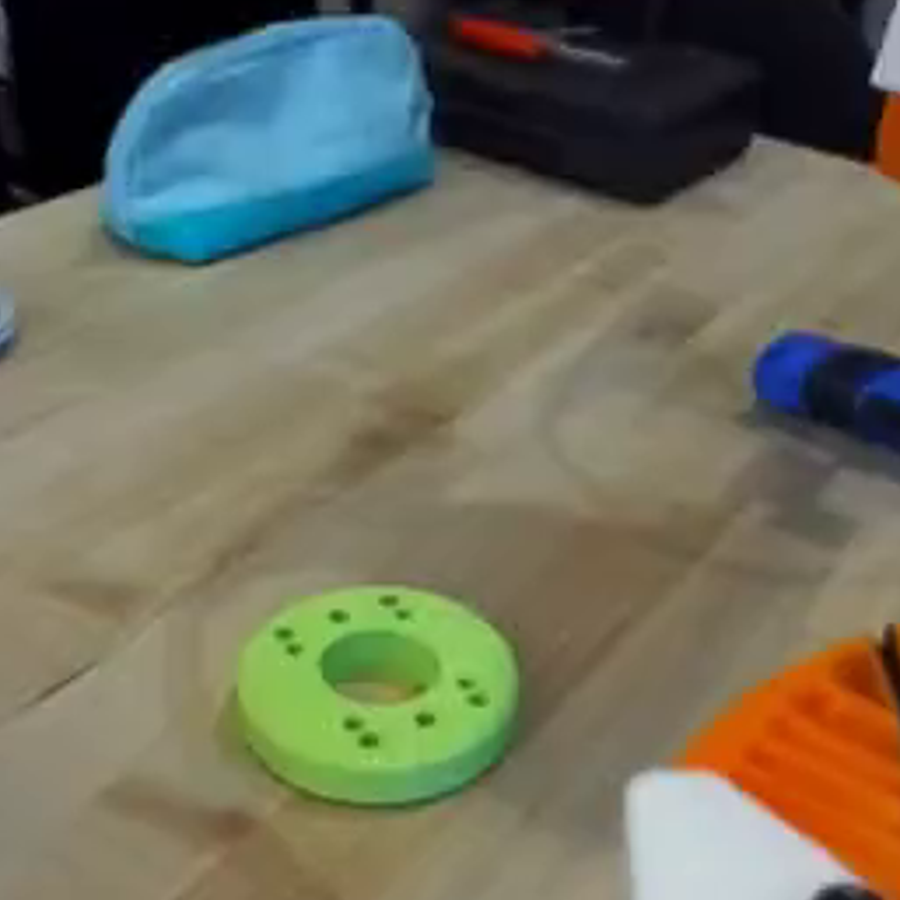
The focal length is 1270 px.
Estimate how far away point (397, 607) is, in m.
0.428
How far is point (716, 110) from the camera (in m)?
0.841
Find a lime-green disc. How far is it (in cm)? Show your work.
Pixel: (376, 663)
Endpoints: (239, 695), (516, 695)
Apparent size = 516 - 239 = 277 px
Actual size ≈ 8.5 cm
Depth = focal length × actual size / apparent size = 1270 × 8.5 / 277 = 39.0 cm
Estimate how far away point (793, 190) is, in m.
0.863
